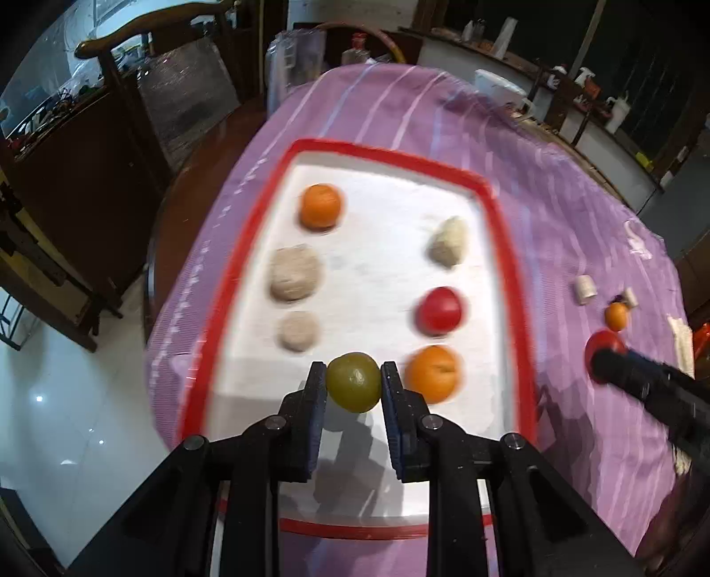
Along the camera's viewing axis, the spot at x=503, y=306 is 19.8 centimeters out.
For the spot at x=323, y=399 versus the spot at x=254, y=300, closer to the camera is the spot at x=323, y=399.
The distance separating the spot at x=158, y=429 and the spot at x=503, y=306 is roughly 30.0 centimeters.
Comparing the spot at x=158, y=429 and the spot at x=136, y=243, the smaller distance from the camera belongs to the spot at x=158, y=429.
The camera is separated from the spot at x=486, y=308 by 20.3 centimeters.
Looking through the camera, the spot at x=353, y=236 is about 21.7 centimeters away.
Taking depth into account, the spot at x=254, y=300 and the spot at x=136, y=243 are 113.8 centimeters apart.
